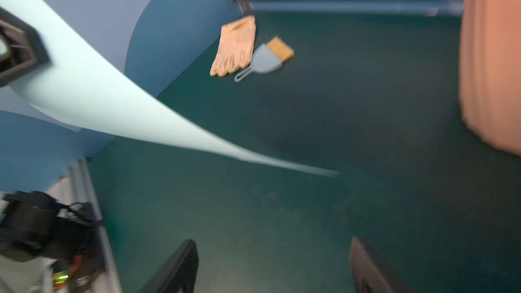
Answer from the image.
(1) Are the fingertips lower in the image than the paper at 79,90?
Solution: yes
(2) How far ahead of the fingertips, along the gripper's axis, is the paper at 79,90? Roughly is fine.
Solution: approximately 7 centimetres
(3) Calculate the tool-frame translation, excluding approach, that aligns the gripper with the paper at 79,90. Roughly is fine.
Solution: 12 centimetres to the left; 5 centimetres up
